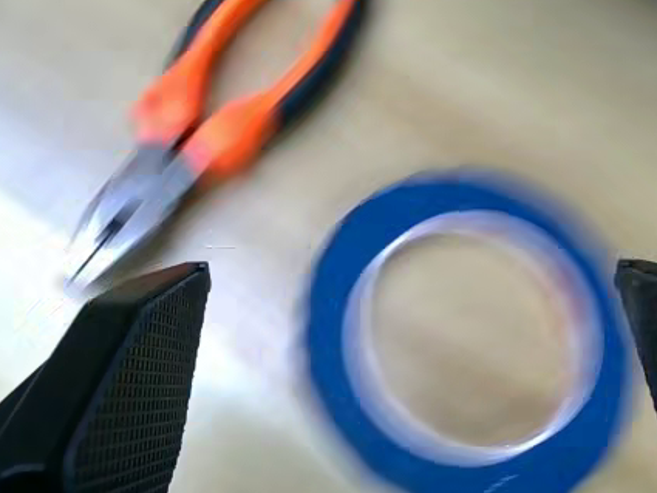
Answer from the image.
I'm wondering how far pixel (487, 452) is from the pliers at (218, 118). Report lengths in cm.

13.9 cm

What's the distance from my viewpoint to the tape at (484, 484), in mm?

192 mm

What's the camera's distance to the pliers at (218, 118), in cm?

20.2 cm

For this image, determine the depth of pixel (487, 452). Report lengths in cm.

19.5 cm

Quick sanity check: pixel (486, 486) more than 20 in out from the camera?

nope

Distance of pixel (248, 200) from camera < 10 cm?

nope

